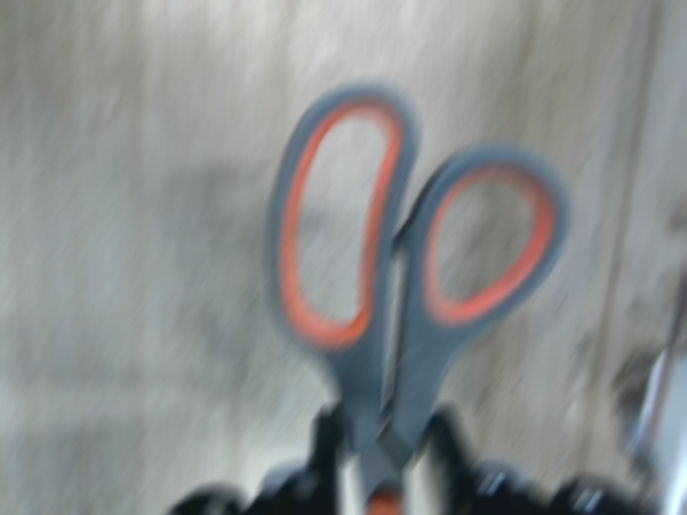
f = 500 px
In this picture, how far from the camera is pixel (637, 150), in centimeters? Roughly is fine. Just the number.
16
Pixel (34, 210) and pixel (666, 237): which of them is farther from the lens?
pixel (34, 210)
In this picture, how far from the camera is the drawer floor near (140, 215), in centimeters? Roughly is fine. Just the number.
18
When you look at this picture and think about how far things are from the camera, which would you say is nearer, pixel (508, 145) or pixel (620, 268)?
pixel (620, 268)
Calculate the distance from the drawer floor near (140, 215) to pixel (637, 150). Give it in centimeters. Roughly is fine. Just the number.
17
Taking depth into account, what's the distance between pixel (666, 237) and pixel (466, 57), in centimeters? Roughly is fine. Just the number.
9
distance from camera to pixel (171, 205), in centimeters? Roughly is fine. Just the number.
18
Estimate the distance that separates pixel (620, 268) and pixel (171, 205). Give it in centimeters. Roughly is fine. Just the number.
16
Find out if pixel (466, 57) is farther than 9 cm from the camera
Yes.
